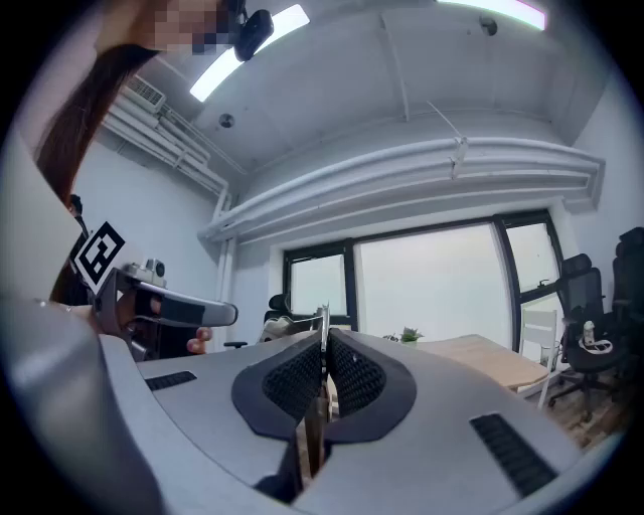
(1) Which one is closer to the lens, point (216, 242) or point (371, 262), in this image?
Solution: point (371, 262)
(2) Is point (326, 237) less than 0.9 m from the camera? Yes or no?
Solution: No
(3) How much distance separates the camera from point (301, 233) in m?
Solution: 1.70
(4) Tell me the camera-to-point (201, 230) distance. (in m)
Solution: 1.79
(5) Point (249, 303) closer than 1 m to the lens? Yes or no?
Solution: No
